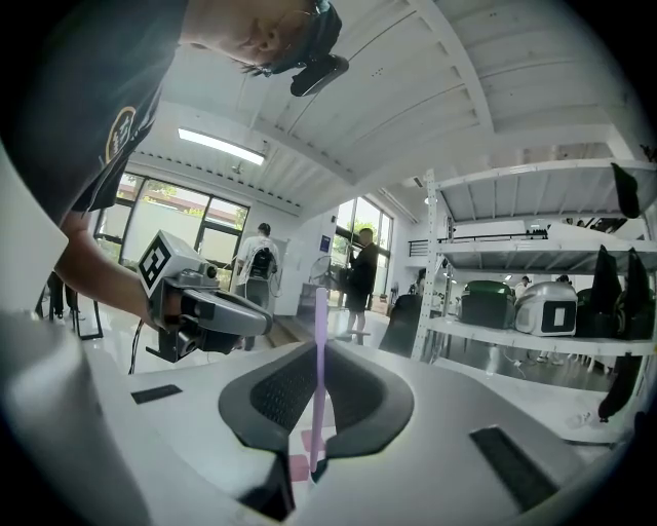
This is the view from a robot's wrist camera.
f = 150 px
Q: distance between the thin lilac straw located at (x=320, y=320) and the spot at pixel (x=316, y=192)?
10.5 ft
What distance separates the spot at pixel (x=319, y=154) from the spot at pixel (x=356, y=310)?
7.2 ft
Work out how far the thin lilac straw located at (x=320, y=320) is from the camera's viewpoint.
0.4 ft
